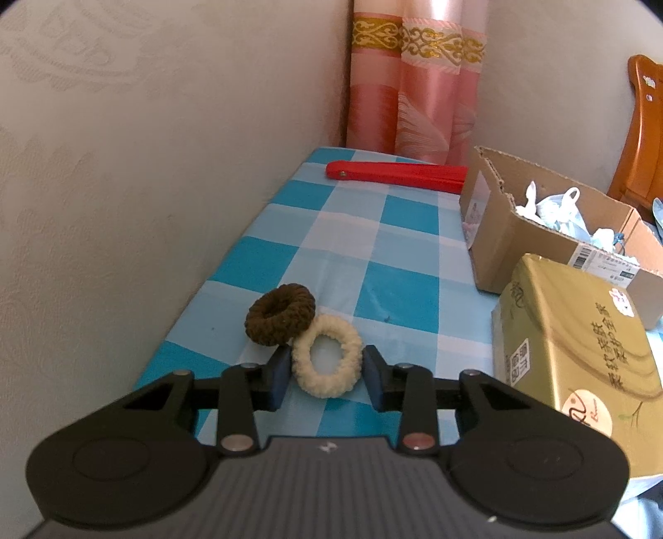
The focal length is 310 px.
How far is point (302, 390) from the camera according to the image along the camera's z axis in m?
0.154

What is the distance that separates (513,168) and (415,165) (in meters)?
0.124

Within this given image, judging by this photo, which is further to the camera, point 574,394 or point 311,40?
point 311,40

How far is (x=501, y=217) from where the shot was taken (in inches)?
7.10

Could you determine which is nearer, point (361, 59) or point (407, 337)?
point (407, 337)

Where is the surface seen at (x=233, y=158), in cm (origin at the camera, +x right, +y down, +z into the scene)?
(-7.2, -9.2, 21.5)

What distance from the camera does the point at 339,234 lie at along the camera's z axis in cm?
26.0

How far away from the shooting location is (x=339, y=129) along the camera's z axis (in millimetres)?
510

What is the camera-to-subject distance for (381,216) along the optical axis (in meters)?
0.283

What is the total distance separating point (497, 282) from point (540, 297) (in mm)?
76

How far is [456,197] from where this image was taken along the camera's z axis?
12.78 inches

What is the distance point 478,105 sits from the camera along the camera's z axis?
32.53 inches

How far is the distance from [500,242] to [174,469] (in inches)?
8.13

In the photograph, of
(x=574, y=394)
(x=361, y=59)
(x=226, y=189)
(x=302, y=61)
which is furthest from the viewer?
(x=361, y=59)

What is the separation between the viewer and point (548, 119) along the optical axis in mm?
762

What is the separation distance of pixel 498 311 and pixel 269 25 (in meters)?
0.286

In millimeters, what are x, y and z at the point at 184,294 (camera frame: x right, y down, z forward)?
(-97, 10, 193)
